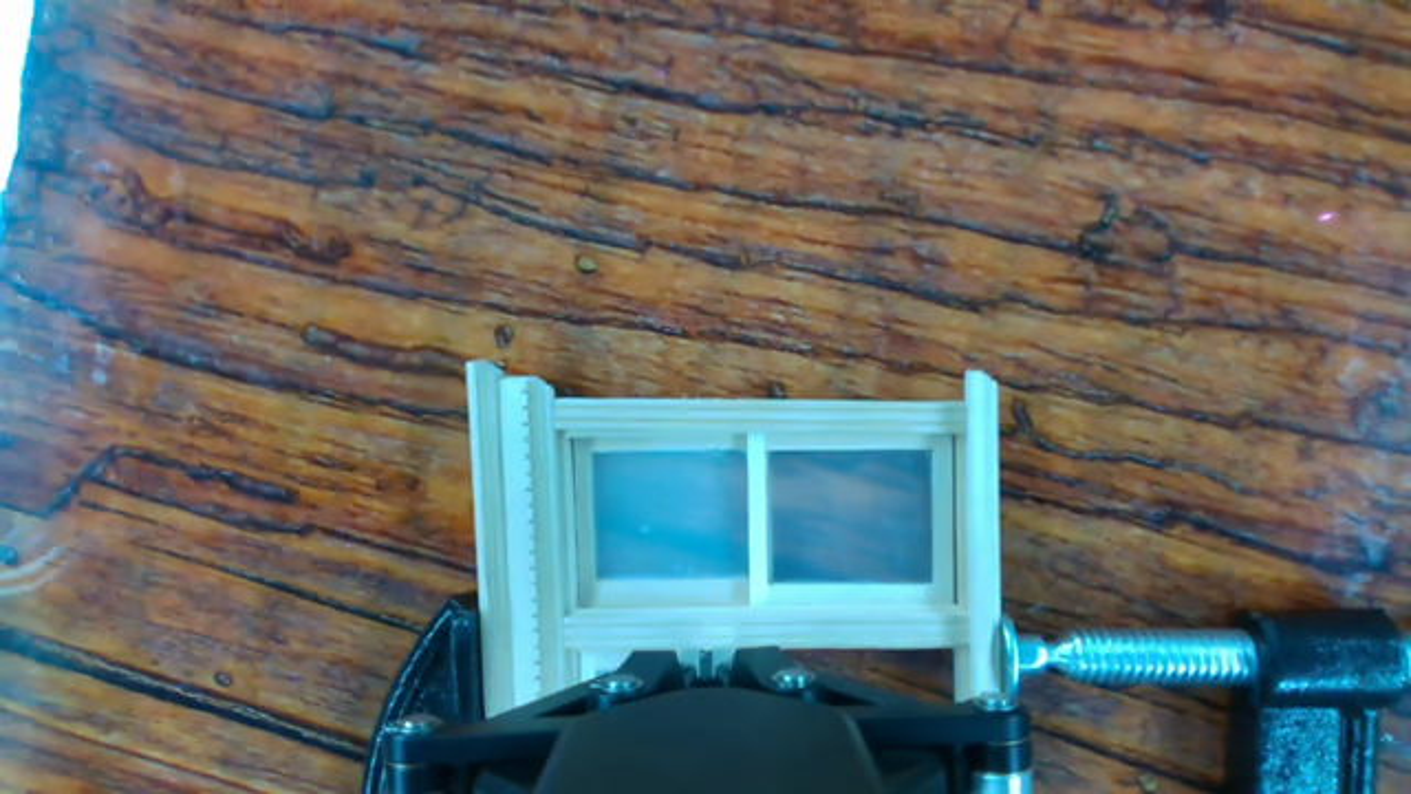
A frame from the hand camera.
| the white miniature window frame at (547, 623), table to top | 2.4cm |
